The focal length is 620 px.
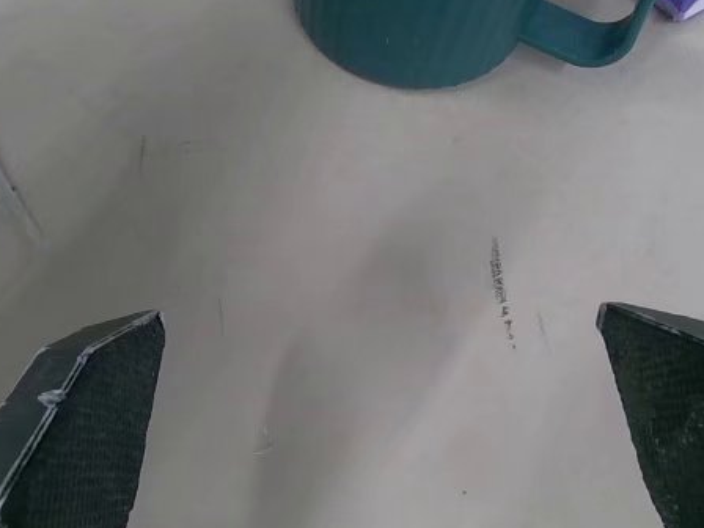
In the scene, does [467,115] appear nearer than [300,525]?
No

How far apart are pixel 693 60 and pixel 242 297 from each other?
15.1cm

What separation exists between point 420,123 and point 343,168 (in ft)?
0.09

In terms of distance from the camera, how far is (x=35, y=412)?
6.4cm

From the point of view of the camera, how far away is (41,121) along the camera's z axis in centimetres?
15.9

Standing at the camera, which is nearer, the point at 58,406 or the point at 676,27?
the point at 58,406

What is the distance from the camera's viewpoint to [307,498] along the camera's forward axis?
131mm

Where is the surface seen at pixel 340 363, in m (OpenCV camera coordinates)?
(-0.003, 0.023, 0.143)

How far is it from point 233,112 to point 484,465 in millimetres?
109

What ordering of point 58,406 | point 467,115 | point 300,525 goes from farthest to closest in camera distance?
point 467,115 → point 300,525 → point 58,406

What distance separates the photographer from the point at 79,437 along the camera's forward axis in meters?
0.07

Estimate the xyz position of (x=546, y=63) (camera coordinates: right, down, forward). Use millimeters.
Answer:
(57, -59, 184)

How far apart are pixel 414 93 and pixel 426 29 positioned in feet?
0.08

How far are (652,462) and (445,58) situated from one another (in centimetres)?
11.4

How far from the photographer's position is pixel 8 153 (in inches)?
6.09

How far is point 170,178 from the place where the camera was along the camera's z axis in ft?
0.51

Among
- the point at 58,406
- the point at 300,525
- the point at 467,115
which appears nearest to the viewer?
the point at 58,406

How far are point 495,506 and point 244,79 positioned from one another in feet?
0.41

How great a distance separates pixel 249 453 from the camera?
0.436 ft

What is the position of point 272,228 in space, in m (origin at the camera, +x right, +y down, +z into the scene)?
(-0.020, -0.009, 0.154)

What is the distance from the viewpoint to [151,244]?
149mm

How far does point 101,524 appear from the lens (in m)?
0.07

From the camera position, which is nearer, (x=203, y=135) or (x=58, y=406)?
(x=58, y=406)
